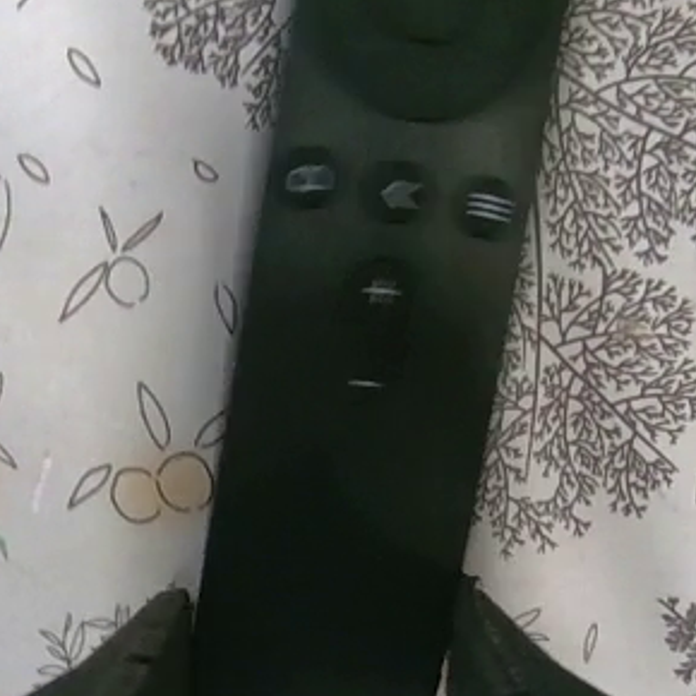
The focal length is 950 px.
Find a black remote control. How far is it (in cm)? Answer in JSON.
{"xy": [428, 22], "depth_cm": 11.8}
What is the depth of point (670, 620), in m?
0.154
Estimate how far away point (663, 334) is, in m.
0.141
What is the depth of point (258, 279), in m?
0.127
